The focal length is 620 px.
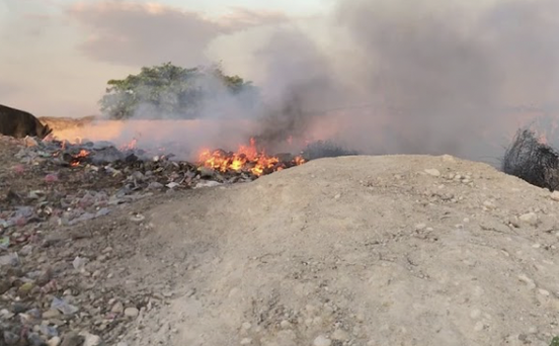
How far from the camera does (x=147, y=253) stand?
492cm

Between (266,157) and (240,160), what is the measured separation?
755 mm

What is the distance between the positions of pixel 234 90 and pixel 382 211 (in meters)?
11.4

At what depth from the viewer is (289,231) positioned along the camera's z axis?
185 inches

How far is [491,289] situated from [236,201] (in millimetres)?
2472

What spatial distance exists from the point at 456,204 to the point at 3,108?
33.8 feet

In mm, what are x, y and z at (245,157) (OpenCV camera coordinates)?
(-630, -286, 11395)

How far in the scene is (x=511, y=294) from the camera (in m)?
3.82

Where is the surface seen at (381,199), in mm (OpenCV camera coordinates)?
(838, 223, 5115)

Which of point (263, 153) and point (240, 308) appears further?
point (263, 153)

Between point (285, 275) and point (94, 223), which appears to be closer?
point (285, 275)

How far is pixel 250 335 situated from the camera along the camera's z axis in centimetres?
364

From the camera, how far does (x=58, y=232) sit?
18.6 ft

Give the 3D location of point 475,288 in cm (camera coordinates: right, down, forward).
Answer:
(120, 71, 379)

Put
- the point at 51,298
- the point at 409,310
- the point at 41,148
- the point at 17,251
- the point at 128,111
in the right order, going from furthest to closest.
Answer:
1. the point at 128,111
2. the point at 41,148
3. the point at 17,251
4. the point at 51,298
5. the point at 409,310

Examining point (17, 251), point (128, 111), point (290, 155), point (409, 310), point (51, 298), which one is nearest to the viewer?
point (409, 310)

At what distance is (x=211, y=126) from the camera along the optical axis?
42.0 feet

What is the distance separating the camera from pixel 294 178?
564cm

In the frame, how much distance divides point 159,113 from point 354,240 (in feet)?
41.9

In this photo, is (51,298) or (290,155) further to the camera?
(290,155)

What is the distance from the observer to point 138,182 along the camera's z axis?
8.76 meters

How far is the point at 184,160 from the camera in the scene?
10939 mm

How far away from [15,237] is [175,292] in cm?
230
